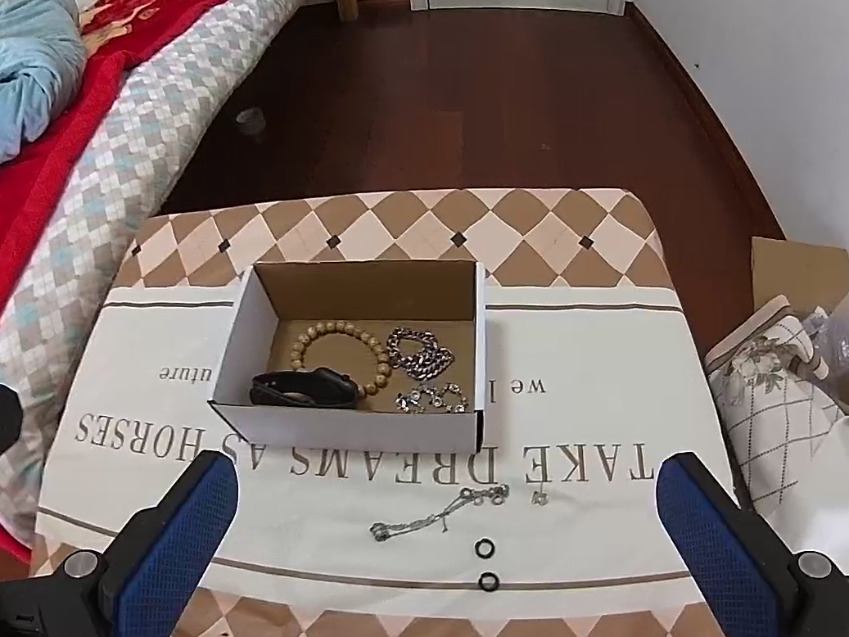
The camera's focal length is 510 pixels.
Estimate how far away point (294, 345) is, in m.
0.401
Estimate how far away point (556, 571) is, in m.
0.295
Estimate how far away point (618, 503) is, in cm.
32.0
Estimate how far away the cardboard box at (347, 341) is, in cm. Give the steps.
Actual span ≈ 13.8 cm
Edge pixels: (347, 262), (347, 449)
Apparent span = 449 - 262 = 187 px
Depth = focal length · actual span / apparent span = 510 · 13.8 / 187 = 37.6 cm
